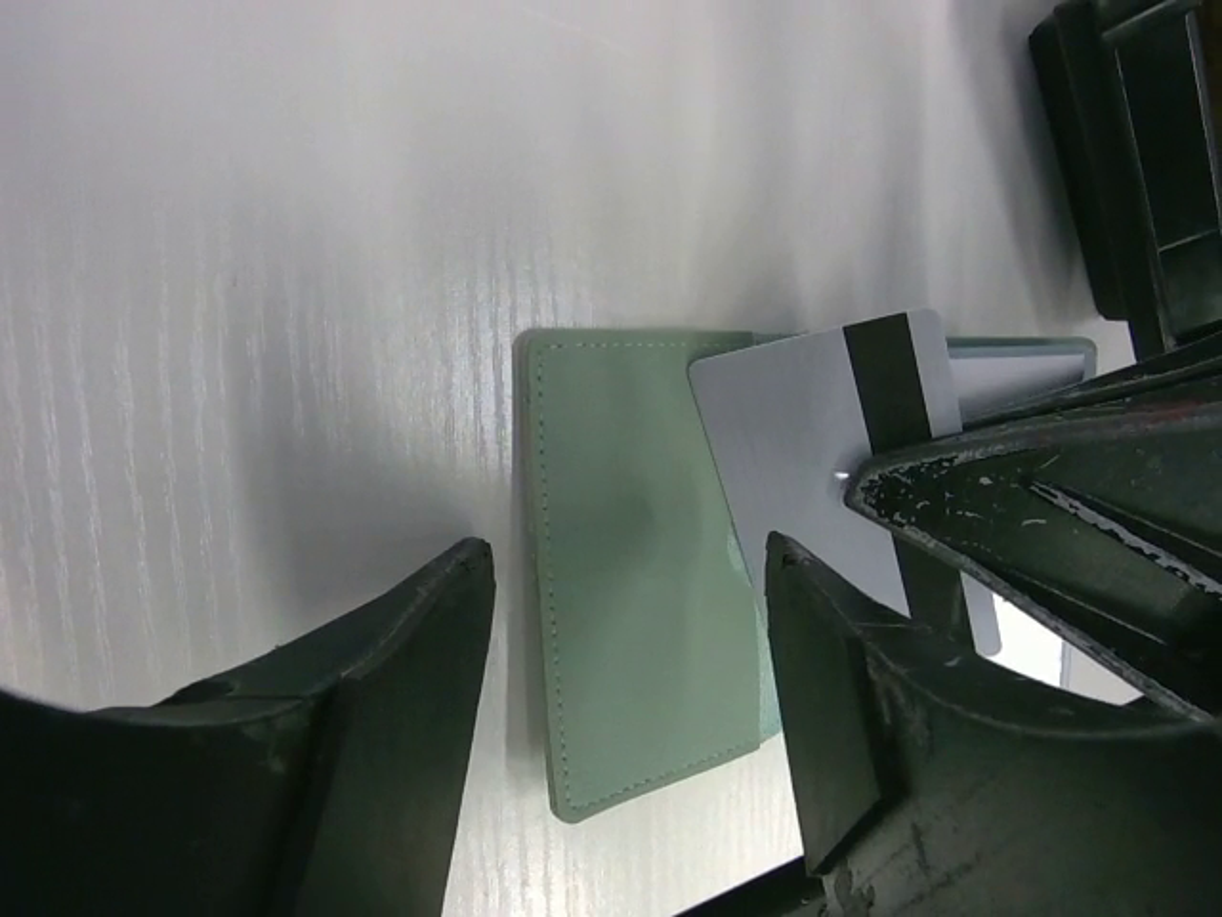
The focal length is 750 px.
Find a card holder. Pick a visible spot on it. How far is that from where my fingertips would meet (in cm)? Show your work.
Where the fingertips would meet: at (625, 556), depth ≈ 14.9 cm
Card holder: at (655, 682), depth ≈ 17.8 cm
Ahead = object depth - fingertip depth = 17.8 - 14.9 = 2.9 cm
Right of the fingertips ≈ 0.7 cm
Down from the fingertips ≈ 3.4 cm
Distance = sqrt(ahead^2 + right^2 + down^2) = sqrt(2.9^2 + 0.7^2 + 3.4^2) = 4.5 cm
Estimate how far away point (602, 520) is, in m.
0.165
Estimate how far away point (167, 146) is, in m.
0.115
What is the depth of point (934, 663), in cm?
8.4
